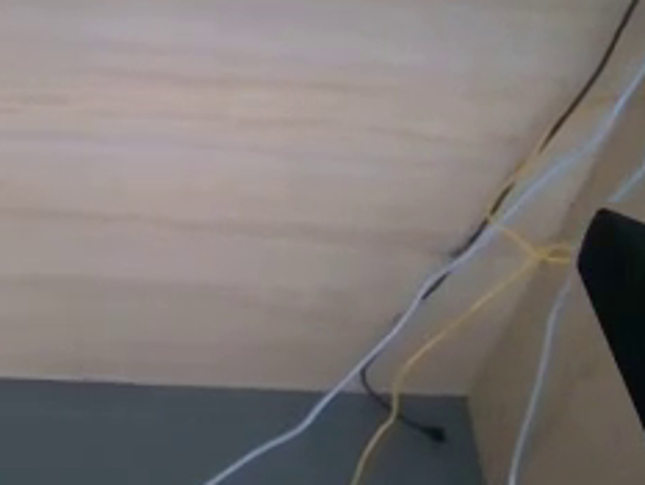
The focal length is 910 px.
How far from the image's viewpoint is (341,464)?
124.1cm

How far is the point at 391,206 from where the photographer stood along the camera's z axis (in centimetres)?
107.2

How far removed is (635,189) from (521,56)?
179 millimetres

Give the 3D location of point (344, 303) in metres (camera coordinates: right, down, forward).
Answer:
(0.025, 0.078, 1.187)

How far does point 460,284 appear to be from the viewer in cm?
117.6

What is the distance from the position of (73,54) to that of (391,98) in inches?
12.58

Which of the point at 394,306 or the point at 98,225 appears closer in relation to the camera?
the point at 98,225

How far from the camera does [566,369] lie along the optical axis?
1.100m

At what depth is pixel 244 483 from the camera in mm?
1194

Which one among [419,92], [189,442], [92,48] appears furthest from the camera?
[189,442]

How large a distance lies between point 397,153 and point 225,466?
0.472 metres

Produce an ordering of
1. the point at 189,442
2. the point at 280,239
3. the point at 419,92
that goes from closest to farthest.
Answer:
the point at 419,92 < the point at 280,239 < the point at 189,442

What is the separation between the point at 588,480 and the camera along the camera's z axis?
3.419ft

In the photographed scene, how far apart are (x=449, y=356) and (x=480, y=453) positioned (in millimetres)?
139

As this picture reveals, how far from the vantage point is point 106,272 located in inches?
43.22

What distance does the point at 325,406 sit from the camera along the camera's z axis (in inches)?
50.78

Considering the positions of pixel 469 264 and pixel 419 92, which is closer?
pixel 419 92

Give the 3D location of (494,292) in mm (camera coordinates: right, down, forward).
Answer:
(205, 63, 1190)

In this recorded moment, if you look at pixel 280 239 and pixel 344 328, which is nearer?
pixel 280 239

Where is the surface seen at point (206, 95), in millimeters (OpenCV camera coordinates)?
(-117, -146, 935)

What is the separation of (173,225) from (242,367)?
0.283 m

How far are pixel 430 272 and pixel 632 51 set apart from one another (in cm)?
34.6

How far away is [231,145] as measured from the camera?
98.4cm
